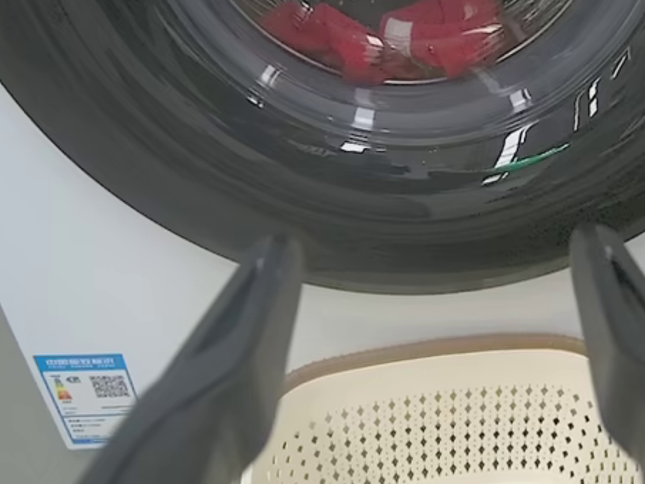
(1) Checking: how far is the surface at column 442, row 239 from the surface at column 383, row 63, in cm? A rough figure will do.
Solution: They're about 12 centimetres apart.
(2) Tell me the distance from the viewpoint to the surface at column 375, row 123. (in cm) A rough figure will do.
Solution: 44 centimetres, roughly.
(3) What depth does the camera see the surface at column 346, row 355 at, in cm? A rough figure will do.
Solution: Around 55 centimetres.
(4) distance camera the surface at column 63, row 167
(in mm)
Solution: 448 millimetres.
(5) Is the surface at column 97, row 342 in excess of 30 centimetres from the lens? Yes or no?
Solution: Yes.
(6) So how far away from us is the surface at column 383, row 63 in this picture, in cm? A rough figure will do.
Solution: Around 44 centimetres.
